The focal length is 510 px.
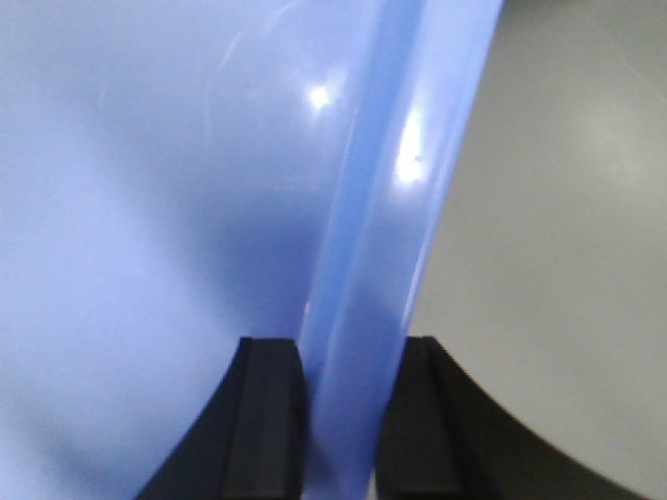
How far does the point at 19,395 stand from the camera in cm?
15.1

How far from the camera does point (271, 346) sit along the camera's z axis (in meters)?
0.104

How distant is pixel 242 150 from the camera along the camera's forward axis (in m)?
0.136

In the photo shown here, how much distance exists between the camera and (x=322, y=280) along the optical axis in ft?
0.457

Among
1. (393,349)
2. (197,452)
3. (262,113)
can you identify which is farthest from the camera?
(262,113)

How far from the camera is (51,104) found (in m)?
0.137

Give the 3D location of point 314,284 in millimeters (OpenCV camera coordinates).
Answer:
(-5, 14, 142)

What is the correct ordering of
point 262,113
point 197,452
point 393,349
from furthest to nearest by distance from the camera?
point 262,113, point 393,349, point 197,452

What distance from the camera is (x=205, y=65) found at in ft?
0.436

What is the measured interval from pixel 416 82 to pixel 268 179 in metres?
0.048

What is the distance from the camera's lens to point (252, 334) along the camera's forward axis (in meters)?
0.146

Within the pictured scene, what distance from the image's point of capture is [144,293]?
0.145 m

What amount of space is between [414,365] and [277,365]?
0.085 feet

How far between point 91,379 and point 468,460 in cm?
11.9

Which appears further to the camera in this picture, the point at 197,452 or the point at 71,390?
the point at 71,390

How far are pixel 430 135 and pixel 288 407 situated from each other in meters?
0.061

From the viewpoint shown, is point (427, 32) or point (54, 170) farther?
point (54, 170)

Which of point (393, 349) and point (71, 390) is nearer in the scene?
point (393, 349)

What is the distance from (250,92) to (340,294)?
0.189 ft

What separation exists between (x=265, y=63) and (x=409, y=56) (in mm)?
39

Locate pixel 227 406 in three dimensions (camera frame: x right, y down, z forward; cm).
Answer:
(-1.7, 2.9, 8.6)

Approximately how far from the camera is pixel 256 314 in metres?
0.146

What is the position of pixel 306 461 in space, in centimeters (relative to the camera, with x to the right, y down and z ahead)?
(-0.5, 4.4, 9.8)
